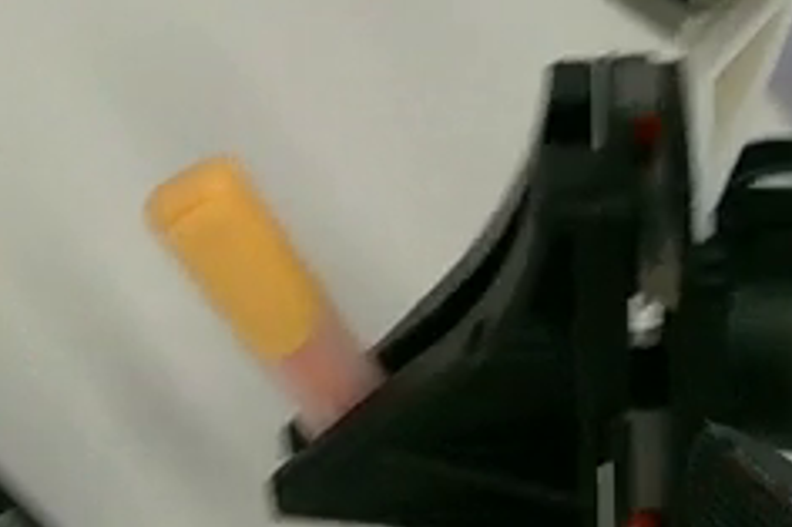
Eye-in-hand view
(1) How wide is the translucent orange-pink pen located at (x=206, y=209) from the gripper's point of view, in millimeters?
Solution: 21 millimeters
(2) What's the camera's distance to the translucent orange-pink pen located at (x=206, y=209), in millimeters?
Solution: 281 millimeters
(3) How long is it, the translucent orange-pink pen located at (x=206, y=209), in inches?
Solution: 2.6 inches
